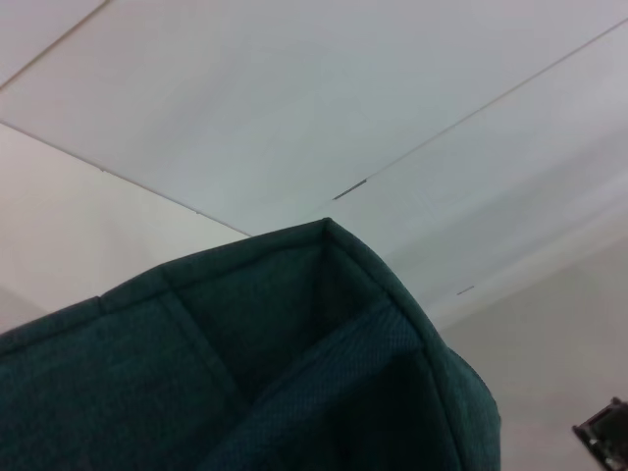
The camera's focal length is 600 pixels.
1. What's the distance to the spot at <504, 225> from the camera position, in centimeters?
approximately 102.5 cm
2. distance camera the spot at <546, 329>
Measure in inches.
approximately 64.6 in
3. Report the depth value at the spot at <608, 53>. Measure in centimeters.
approximately 63.3 cm
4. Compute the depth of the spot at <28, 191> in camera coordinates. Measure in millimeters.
approximately 378 mm
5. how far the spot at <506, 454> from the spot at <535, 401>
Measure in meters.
approximately 0.168 m
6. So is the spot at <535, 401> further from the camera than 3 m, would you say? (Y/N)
N
